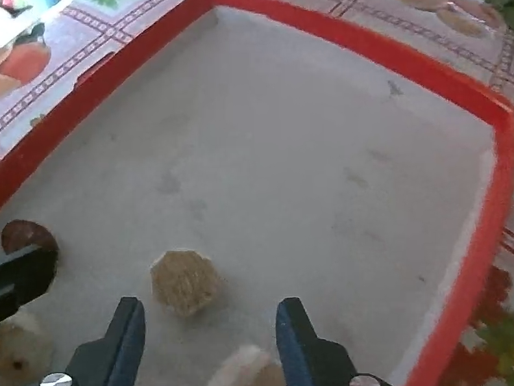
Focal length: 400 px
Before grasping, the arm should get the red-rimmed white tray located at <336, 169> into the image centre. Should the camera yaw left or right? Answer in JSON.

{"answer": "right"}

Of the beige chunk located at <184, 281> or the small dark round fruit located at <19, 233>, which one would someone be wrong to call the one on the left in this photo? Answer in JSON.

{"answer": "the beige chunk"}

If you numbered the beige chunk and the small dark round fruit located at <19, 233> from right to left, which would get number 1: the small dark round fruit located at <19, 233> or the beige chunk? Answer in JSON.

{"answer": "the beige chunk"}

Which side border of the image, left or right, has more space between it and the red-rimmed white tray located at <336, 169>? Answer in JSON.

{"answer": "left"}

